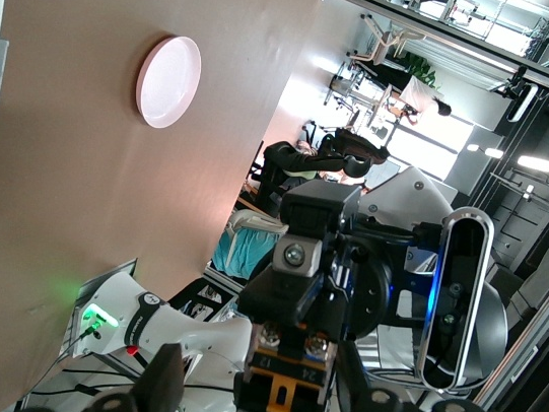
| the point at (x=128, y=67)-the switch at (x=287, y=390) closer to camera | The switch at (x=287, y=390). |
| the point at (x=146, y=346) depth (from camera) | 867 mm. |
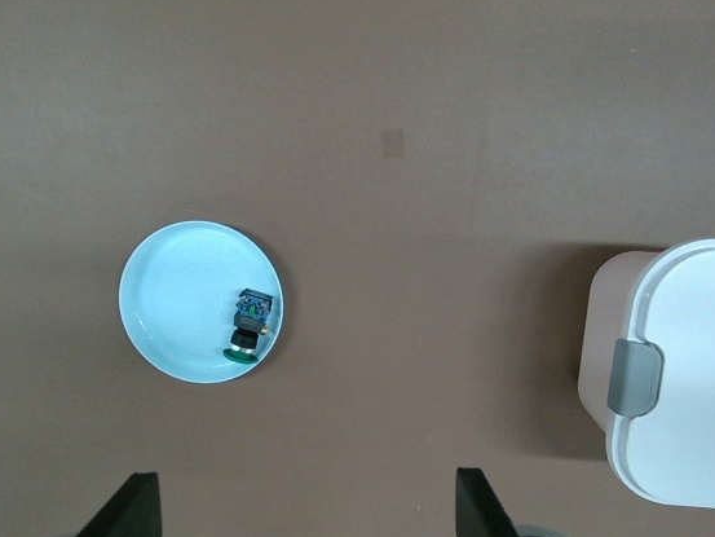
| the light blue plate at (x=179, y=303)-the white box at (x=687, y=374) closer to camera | The white box. |
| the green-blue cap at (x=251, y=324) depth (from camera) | 541 mm. |
